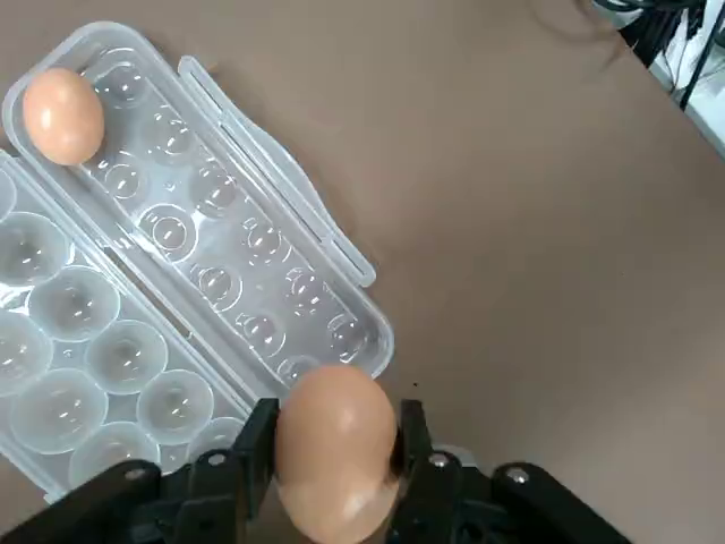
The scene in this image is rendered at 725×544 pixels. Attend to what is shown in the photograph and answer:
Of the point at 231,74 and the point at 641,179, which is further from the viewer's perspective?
the point at 641,179

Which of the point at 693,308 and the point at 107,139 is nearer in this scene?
the point at 107,139

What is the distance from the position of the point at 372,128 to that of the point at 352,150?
0.069ft

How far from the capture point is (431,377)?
0.343 metres

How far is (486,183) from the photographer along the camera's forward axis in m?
0.332

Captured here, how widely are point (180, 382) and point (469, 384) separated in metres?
0.218

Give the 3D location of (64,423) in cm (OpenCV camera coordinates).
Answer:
(-19.4, 9.4, 28.1)

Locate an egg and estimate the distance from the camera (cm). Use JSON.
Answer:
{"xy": [335, 465], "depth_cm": 12.8}

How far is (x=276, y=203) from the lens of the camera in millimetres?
310

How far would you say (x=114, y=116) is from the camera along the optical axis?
30.1cm

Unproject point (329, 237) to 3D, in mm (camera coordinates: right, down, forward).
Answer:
(-25, -28, 306)

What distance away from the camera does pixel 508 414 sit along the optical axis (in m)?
0.353

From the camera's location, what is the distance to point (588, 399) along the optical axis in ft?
1.175

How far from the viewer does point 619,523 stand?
373 mm

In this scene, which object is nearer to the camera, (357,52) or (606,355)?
(357,52)

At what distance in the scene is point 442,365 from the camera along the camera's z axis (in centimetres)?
34.3

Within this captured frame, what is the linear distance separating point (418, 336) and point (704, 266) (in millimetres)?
242

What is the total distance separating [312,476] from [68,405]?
0.238 m
